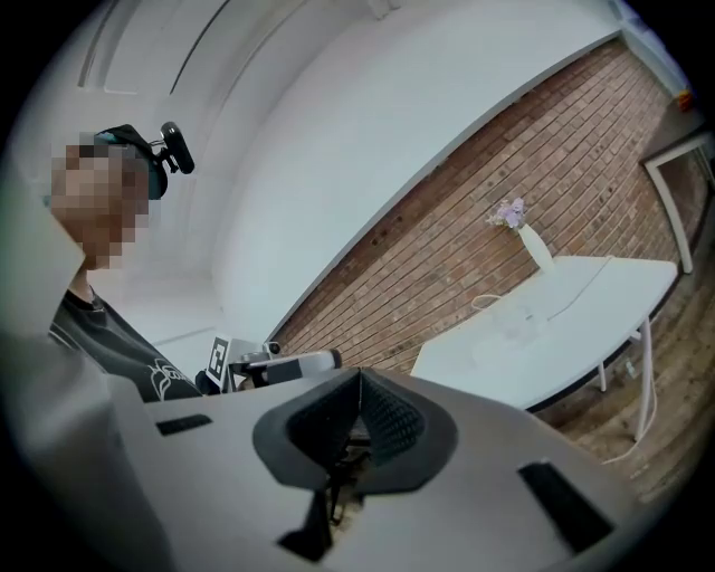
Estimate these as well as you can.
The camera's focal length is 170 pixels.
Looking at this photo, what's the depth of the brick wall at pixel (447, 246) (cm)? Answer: 77.5 cm.
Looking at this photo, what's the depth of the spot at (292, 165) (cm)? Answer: 103.4 cm.
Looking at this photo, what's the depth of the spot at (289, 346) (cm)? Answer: 159.6 cm.
